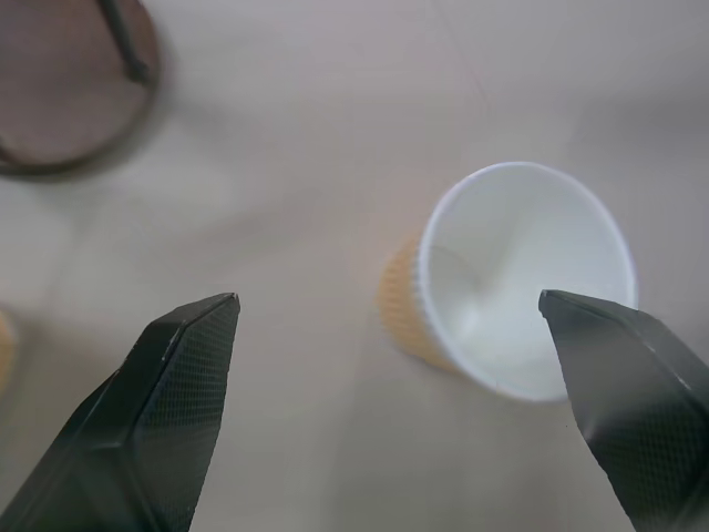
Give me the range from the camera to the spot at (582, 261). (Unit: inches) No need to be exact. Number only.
6
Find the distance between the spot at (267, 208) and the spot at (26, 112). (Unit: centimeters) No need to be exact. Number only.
11
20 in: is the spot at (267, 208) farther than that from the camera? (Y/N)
N
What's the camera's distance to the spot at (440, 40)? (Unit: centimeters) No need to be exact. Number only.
25
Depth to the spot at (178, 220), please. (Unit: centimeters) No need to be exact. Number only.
19
